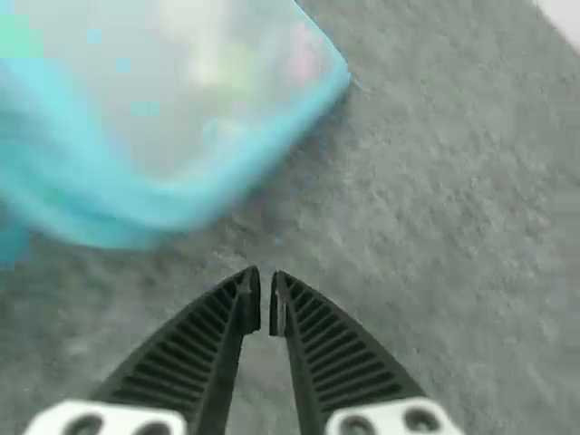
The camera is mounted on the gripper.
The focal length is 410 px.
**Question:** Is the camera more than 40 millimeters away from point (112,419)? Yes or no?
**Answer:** Yes.

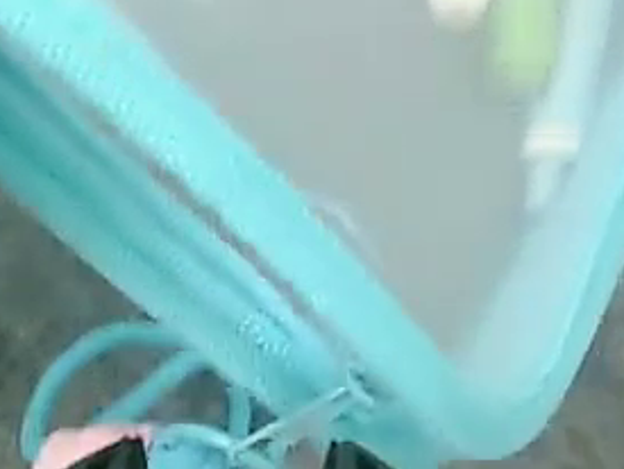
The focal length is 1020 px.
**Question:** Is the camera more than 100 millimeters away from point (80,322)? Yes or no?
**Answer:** Yes.

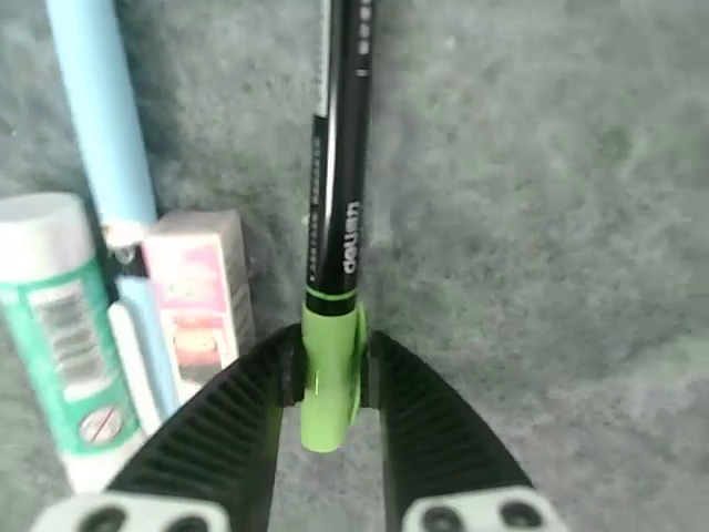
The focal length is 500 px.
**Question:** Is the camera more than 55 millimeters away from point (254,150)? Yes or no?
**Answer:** Yes.

